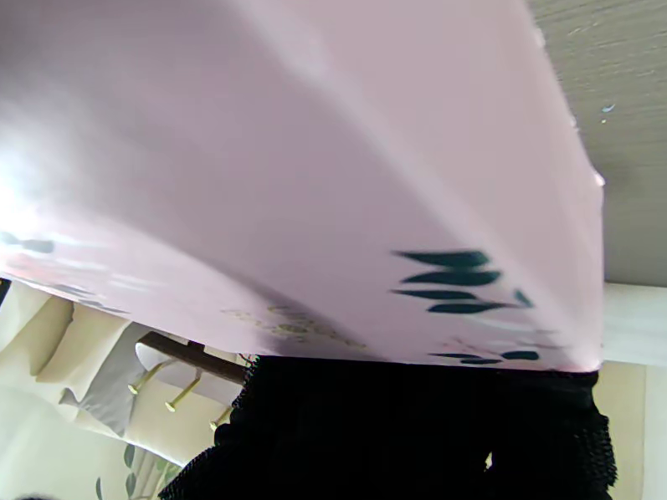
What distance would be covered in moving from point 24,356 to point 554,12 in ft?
2.76

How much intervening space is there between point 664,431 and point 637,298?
104 millimetres

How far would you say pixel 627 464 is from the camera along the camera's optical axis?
1.184 ft

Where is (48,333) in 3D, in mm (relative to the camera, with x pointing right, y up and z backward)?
(-485, -141, -736)

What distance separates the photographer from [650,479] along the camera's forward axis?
353 millimetres

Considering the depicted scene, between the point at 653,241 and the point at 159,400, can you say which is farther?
the point at 159,400

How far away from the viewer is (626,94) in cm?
19.2

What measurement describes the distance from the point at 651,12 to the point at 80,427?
74.9 cm

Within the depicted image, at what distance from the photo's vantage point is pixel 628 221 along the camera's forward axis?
30.2cm

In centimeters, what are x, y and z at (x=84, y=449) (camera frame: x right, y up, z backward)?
(-35.4, -28.3, -61.6)

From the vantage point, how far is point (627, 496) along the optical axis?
354 mm

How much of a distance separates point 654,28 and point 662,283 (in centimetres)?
29.9

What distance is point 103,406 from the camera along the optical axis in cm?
61.6

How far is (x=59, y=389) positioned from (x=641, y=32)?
31.19 inches

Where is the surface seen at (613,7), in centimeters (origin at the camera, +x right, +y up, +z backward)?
(9.0, 7.8, -15.6)

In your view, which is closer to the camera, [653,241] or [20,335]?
[653,241]

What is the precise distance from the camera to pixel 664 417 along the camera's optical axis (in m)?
0.36

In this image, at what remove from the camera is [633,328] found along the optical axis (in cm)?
39.1

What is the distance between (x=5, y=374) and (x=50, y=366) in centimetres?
10.0

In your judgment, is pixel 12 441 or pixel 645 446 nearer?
pixel 645 446

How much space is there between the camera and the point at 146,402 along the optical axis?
1.946 feet
